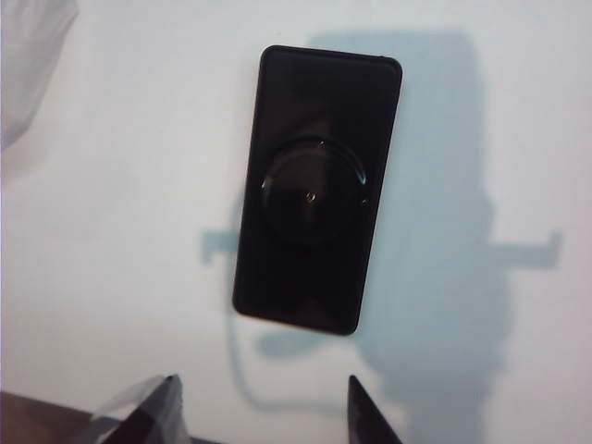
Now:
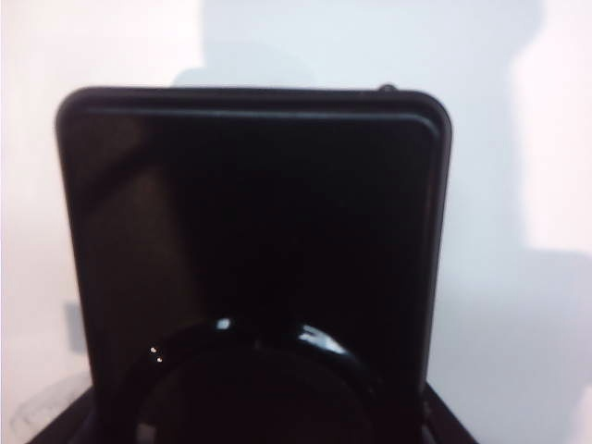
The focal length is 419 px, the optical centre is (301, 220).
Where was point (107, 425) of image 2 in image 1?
on the gripper
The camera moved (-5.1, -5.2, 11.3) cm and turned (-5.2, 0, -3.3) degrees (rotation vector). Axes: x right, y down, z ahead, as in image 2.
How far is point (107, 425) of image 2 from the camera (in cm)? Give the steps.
Match in image 1: it moves with the camera, so can't triangulate
Depth by eye ≈ 8.2 cm
